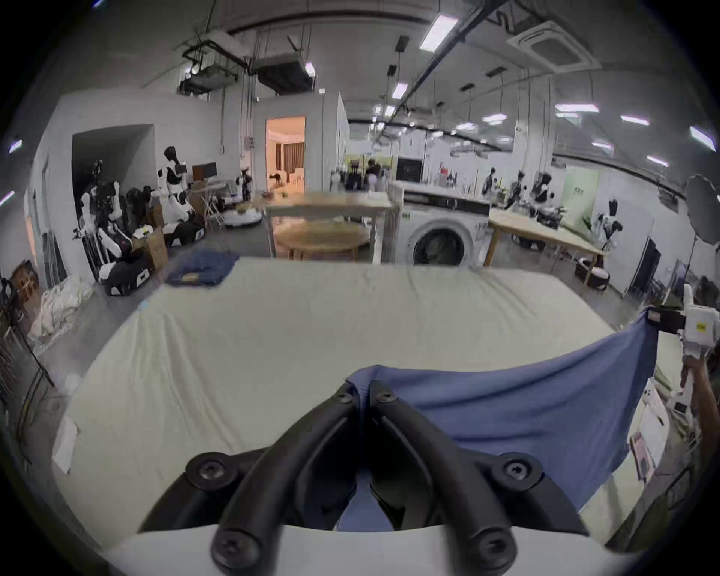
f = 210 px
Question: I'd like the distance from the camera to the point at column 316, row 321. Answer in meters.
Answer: 0.548 meters, roughly.

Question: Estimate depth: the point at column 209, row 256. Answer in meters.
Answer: It's about 0.749 meters away.

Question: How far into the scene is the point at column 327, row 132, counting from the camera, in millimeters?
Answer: It's roughly 4669 millimeters from the lens.

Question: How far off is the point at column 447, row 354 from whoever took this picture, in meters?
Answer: I'd estimate 0.466 meters.

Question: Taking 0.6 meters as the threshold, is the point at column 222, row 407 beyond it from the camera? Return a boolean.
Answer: False

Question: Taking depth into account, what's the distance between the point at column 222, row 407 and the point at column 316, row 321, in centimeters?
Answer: Close to 31.1 centimeters.

